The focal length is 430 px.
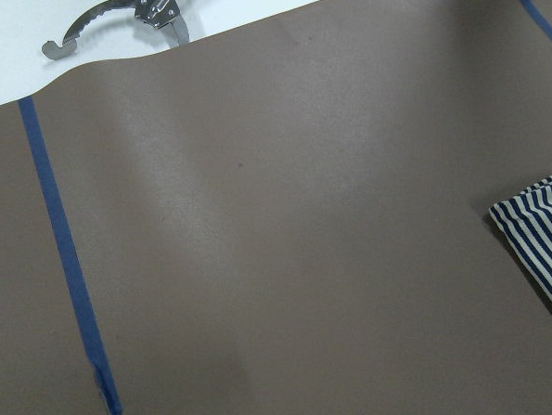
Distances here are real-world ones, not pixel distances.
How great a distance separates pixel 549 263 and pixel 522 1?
0.231 meters

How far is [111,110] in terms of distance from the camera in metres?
0.311

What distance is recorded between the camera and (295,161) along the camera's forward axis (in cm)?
29.7

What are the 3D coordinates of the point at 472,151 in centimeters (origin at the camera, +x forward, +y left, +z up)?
(30.1, -13.8, 3.9)

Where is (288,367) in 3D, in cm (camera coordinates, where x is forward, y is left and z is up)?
(24.3, -0.7, -9.0)

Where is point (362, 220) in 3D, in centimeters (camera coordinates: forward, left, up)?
(28.0, -5.6, -0.8)

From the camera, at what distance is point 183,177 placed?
29.1 centimetres

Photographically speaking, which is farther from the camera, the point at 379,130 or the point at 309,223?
the point at 379,130

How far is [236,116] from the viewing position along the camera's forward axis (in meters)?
0.312

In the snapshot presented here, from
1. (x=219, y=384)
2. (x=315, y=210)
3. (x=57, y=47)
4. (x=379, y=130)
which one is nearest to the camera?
(x=219, y=384)

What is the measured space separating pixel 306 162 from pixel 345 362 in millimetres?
131

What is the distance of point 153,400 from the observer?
236mm

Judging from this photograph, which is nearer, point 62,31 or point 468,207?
point 468,207

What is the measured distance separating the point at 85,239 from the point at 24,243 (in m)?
0.038

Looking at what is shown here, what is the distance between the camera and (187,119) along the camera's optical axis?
310mm

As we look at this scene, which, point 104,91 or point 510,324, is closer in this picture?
point 510,324

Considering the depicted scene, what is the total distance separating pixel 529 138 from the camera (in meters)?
0.306

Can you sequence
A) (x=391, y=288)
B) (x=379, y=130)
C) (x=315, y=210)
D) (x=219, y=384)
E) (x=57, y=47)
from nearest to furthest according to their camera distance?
1. (x=219, y=384)
2. (x=391, y=288)
3. (x=315, y=210)
4. (x=379, y=130)
5. (x=57, y=47)

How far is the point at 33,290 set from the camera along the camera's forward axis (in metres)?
0.261

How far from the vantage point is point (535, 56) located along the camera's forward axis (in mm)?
335

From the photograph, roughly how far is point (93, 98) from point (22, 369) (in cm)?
18.4

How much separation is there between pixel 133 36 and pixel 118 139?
0.229 m

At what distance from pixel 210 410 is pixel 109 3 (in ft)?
1.421
